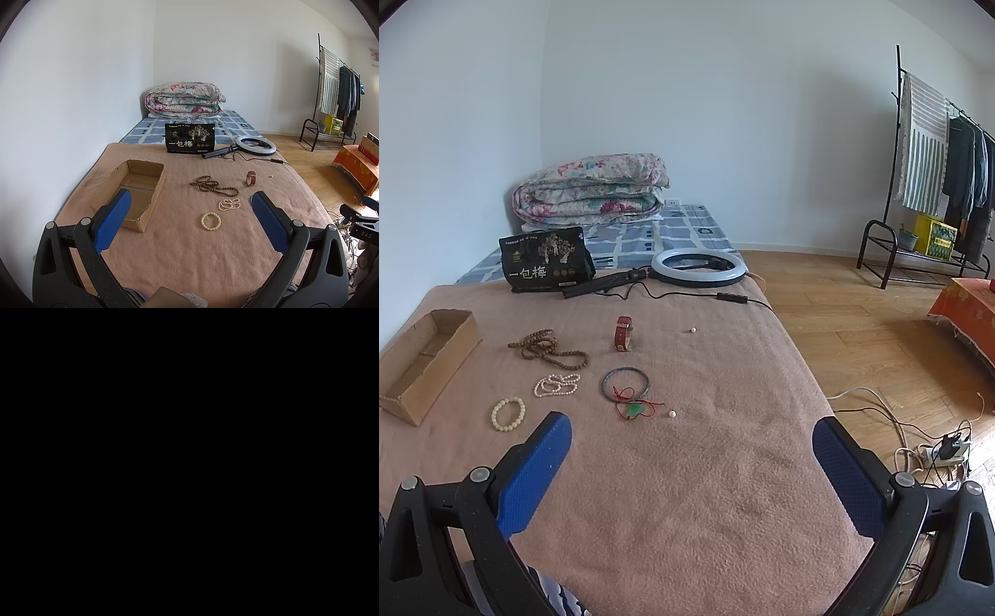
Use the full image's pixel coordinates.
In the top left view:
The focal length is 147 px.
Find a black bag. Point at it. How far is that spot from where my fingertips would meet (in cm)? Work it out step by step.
Where the fingertips would meet: pixel (189, 187), depth ~ 13.1 cm
Black bag: pixel (190, 141), depth ~ 68.9 cm
Ahead = object depth - fingertip depth = 68.9 - 13.1 = 55.8 cm
Right of the fingertips ~ 0.2 cm
Down from the fingertips ~ -7.2 cm
Distance = sqrt(ahead**2 + right**2 + down**2) = sqrt(55.8**2 + 0.2**2 + (-7.2)**2) = 56.3 cm
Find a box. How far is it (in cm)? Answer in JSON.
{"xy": [133, 190], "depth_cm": 46.8}
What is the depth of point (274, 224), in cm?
7.2
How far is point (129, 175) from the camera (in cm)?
53.8
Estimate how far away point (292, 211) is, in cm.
37.2
